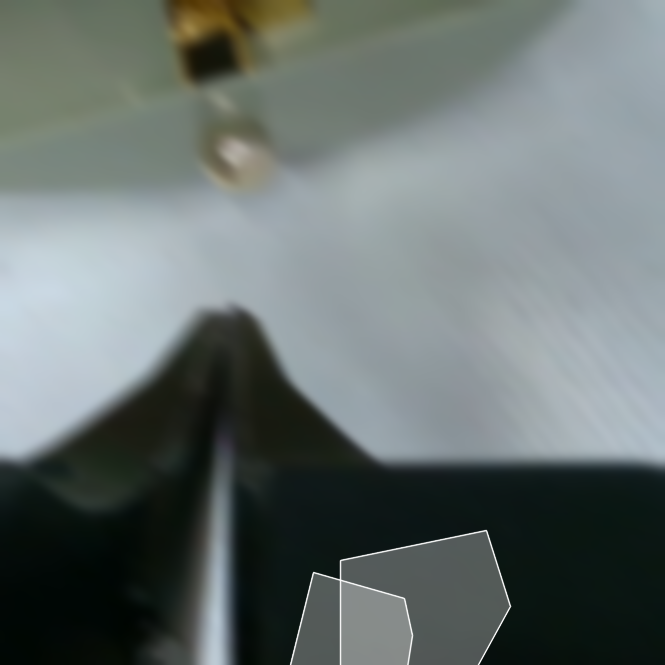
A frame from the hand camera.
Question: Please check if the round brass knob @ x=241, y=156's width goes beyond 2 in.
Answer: no

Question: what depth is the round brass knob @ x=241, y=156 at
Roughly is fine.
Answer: 9 in

